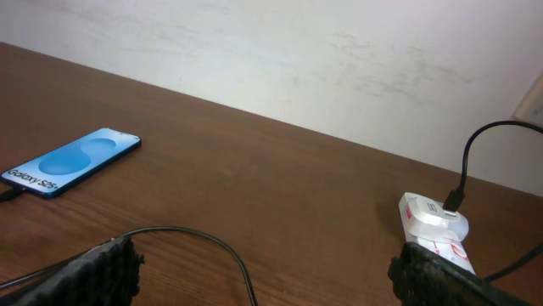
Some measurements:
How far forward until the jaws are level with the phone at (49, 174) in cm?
Roughly 21.6 centimeters.
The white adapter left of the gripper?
No.
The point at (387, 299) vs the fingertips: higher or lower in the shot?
The point at (387, 299) is lower in the shot.
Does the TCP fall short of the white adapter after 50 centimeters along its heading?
No.
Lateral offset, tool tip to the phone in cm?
From here, 26.8 centimeters left.
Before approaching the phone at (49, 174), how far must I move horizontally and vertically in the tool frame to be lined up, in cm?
It's 26.8 centimeters left and 9.1 centimeters down.
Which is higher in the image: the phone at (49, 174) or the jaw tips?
The phone at (49, 174) is higher in the image.
